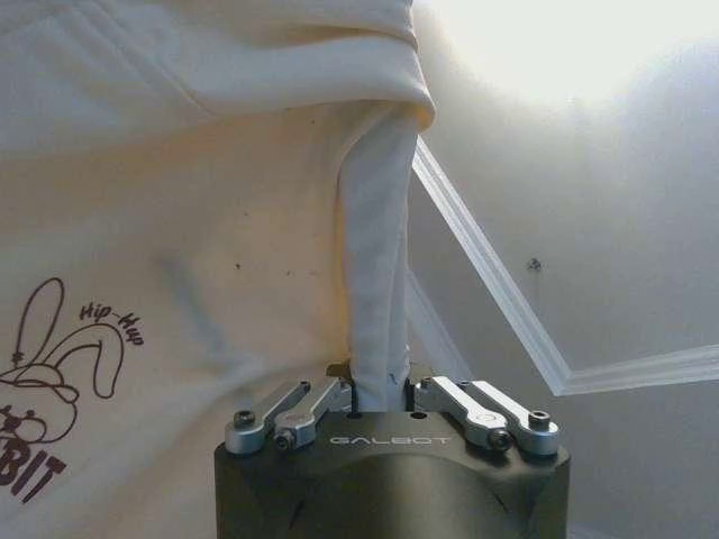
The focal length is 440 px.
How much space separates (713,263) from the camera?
1583 mm

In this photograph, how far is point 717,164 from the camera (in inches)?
57.12

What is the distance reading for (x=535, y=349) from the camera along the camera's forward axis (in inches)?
98.48
